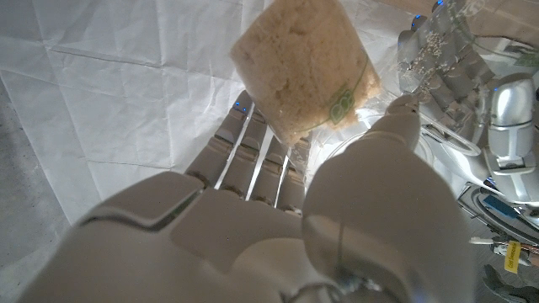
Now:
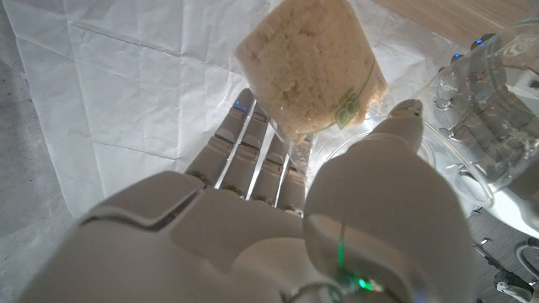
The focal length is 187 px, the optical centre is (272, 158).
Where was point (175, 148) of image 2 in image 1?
[168, 157]
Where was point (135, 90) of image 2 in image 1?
[121, 106]
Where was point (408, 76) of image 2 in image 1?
[387, 58]
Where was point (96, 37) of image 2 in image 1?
[76, 59]
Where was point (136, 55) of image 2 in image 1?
[117, 72]
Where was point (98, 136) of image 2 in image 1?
[92, 156]
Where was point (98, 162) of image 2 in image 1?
[96, 180]
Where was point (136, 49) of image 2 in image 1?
[117, 66]
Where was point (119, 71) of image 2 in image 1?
[103, 90]
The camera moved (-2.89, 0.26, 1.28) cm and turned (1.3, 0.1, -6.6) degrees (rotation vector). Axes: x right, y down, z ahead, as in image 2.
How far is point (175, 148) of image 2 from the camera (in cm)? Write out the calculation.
Same point in image 1: (168, 157)
Lens distortion: small
Corrected for the turn = (168, 157) rotated by (-1.3, -0.1, 6.6) degrees = (168, 149)
Disparity in x = 168 - 175 = -7 px, too small to triangulate
Depth by eye ≈ 63.0 cm
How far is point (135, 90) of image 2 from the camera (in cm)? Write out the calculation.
Same point in image 1: (121, 106)
Lens distortion: small, but non-square pixels can throw off triangulation
Depth by eye ≈ 54.1 cm
